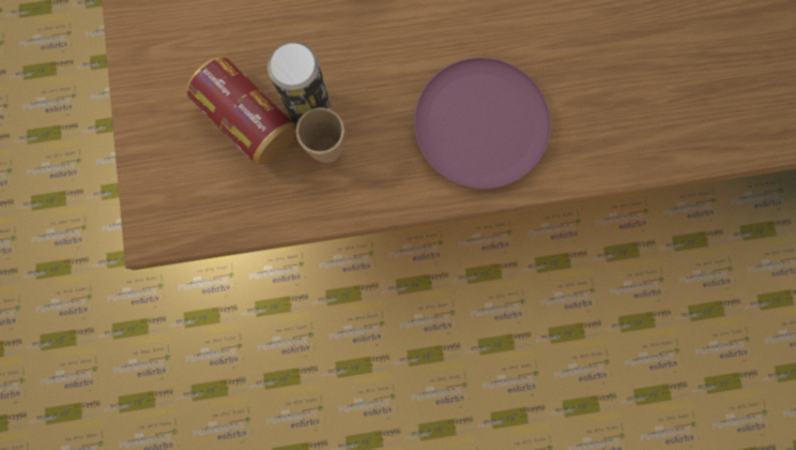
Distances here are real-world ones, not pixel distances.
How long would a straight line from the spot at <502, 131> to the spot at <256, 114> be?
0.294 metres.
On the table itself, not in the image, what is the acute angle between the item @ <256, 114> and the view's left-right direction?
45 degrees.
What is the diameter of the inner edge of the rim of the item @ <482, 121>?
0.163 metres.
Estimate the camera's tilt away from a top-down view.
9 degrees.
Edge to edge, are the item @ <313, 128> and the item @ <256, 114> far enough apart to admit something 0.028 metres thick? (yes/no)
No.
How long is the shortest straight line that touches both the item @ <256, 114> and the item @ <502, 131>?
0.142 metres.
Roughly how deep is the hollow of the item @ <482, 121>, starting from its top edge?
0.010 metres.
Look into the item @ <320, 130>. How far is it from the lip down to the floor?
0.073 metres.
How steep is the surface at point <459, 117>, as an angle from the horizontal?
0 degrees.
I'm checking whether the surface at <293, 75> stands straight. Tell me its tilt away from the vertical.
90 degrees.
